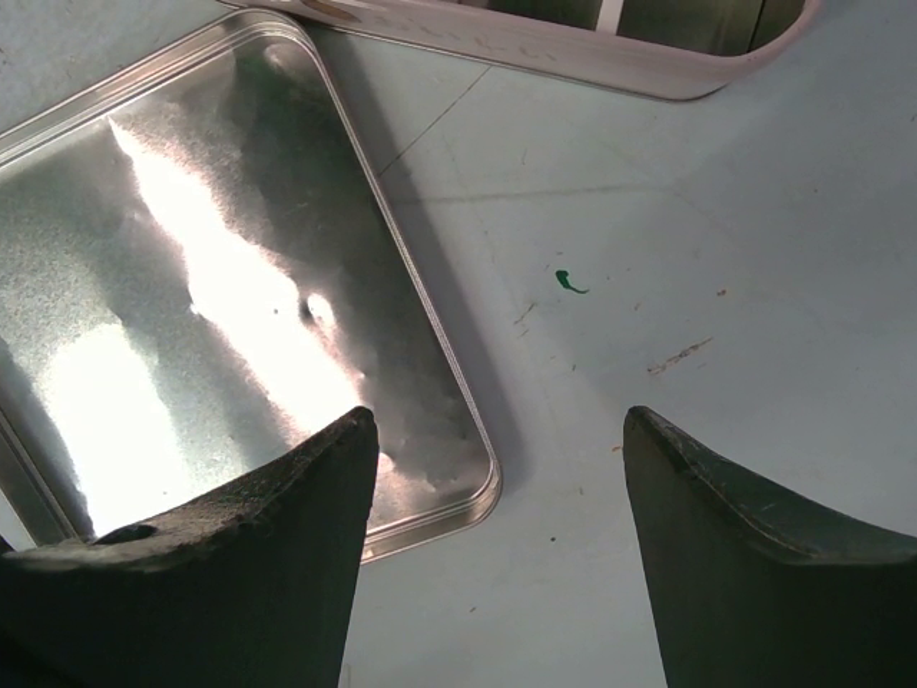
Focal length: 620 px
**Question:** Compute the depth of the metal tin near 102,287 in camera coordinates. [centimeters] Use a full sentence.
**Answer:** The estimated depth of the metal tin near 102,287 from the camera is 22 centimetres.

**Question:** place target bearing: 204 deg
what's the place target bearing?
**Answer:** 204 deg

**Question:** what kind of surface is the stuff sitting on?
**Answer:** It's a pale grey, scuffed flat surface with a few marks and scratches.

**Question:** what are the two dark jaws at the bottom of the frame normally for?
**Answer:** They're for gripping and picking up objects.

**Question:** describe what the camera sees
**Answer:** Two dark gripper fingers over a scuffed pale surface, with a shiny rounded-corner metal tray or lid on the left and part of a pinkish-rimmed container at the top.

